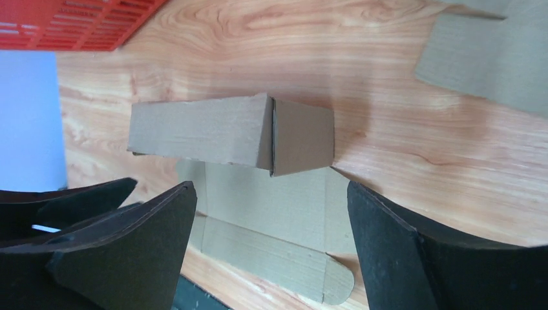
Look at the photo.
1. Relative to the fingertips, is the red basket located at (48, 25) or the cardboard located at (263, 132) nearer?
the cardboard
